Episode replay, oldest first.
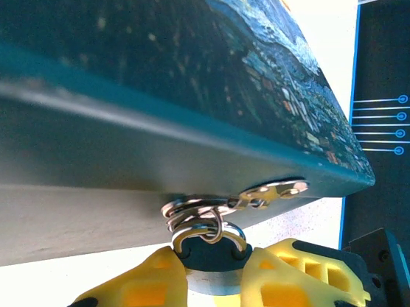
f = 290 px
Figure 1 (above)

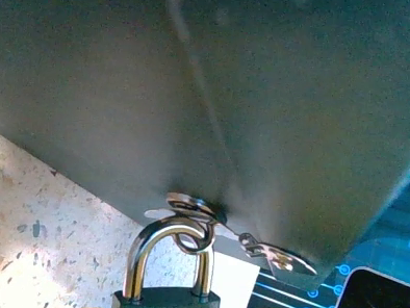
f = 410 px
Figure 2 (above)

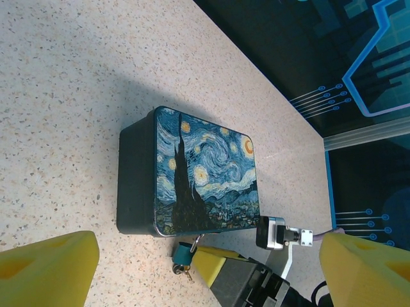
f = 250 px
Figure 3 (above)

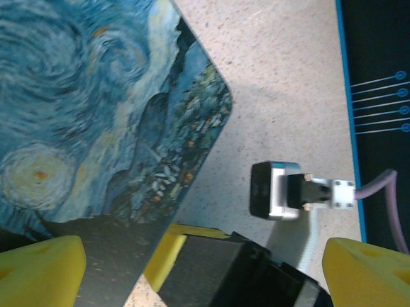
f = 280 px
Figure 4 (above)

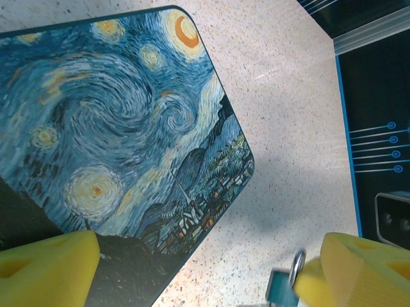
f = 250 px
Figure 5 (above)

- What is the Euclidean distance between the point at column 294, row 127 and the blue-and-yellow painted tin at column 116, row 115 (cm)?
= 36.6
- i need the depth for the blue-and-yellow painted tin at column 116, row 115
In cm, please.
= 11.7
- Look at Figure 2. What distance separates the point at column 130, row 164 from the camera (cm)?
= 7.8
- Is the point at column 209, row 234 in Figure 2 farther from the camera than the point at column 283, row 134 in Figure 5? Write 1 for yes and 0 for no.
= 0
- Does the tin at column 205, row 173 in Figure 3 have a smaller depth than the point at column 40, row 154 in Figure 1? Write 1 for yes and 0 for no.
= 0
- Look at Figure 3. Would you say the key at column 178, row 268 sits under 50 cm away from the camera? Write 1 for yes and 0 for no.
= 1
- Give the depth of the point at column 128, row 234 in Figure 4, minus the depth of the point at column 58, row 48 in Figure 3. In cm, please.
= -14.7
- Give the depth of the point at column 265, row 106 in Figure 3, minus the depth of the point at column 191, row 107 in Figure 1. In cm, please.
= 55.5
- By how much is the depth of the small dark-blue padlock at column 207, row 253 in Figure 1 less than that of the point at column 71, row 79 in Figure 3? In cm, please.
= 18.3
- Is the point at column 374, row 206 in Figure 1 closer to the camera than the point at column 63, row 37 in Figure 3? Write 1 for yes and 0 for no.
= 0
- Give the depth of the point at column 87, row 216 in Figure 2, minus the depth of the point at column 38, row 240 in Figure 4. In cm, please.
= 3.5
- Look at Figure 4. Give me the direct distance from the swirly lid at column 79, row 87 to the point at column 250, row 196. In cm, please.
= 15.0
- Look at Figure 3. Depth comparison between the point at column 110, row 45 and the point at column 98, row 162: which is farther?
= point at column 110, row 45
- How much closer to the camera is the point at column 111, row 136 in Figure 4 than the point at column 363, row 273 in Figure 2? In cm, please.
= 4.9
